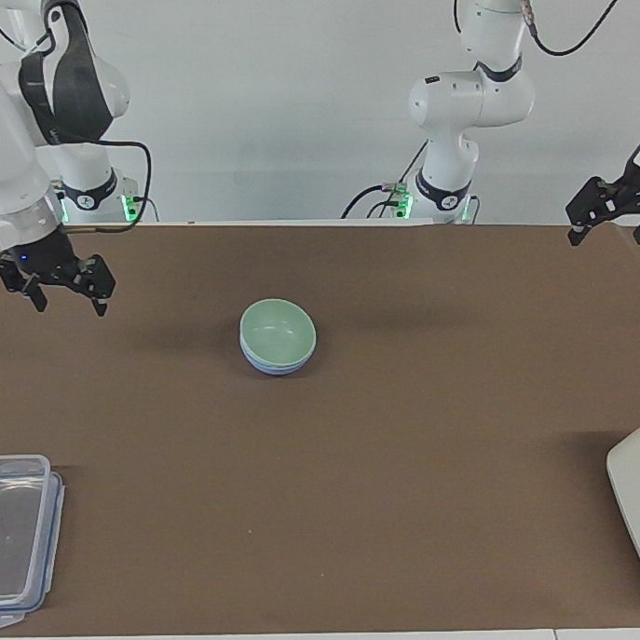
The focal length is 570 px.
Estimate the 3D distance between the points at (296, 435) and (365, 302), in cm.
32.4
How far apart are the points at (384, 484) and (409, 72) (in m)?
1.24
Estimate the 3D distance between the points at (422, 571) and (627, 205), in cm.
56.3
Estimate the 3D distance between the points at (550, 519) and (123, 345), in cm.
77.3
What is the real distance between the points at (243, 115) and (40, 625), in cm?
143.8
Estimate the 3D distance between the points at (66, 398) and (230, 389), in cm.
28.5
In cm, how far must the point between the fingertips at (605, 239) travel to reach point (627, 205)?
8.7
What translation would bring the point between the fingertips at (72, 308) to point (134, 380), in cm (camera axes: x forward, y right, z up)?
18.8, 4.7, -11.9
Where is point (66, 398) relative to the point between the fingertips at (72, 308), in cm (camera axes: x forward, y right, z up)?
16.5, -6.6, -14.8
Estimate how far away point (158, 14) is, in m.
1.48
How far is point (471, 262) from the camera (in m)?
1.20
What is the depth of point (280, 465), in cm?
92.8
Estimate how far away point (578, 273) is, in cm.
118.6
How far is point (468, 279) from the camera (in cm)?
116.7
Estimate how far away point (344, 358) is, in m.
1.05
